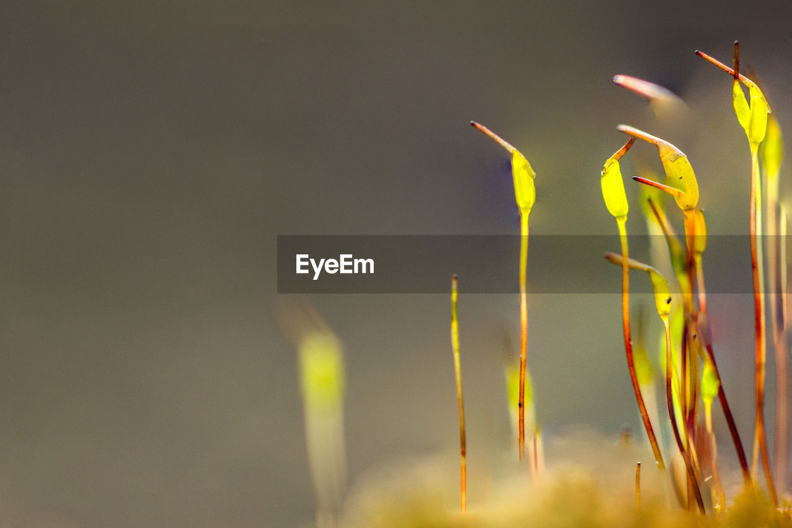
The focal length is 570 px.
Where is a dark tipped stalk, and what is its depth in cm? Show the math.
Pixel: (630, 345)
Endpoints: (616, 219), (661, 468)
Span in pixels = sqrt((661 - 616)^2 + (468 - 219)^2) = 253 px
Actual span ≈ 1.0 cm
Distance from the camera = focal length * actual span / span in pixels = 570 * 1.0 / 253 = 2.3 cm
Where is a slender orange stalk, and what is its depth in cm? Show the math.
Pixel: (525, 209)
Endpoints: (508, 143), (523, 457)
Span in pixels = sqrt((523 - 508)^2 + (457 - 143)^2) = 314 px
Actual span ≈ 1.3 cm
Distance from the camera = focal length * actual span / span in pixels = 570 * 1.3 / 314 = 2.4 cm
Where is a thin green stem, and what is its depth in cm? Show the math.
Pixel: (760, 315)
Endpoints: (754, 147), (773, 502)
Span in pixels = sqrt((773 - 754)^2 + (502 - 147)^2) = 356 px
Actual span ≈ 1.4 cm
Distance from the camera = focal length * actual span / span in pixels = 570 * 1.4 / 356 = 2.2 cm
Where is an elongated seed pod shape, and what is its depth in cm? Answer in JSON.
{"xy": [672, 169], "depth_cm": 2.1}
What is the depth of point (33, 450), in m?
0.036
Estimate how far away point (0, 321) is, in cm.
3.6
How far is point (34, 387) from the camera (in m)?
0.036
